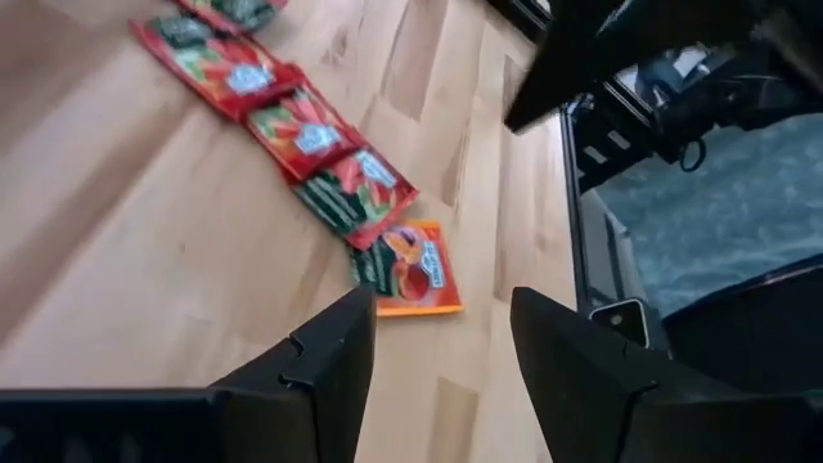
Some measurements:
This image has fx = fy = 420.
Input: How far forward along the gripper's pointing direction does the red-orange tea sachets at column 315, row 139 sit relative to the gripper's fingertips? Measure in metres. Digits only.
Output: 0.168
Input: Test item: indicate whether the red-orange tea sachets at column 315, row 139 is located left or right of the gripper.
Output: left
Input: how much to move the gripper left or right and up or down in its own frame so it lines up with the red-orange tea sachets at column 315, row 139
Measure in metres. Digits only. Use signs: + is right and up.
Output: -0.073, 0.023
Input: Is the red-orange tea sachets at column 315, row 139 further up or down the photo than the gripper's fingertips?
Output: up
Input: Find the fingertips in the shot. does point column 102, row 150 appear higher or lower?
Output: higher
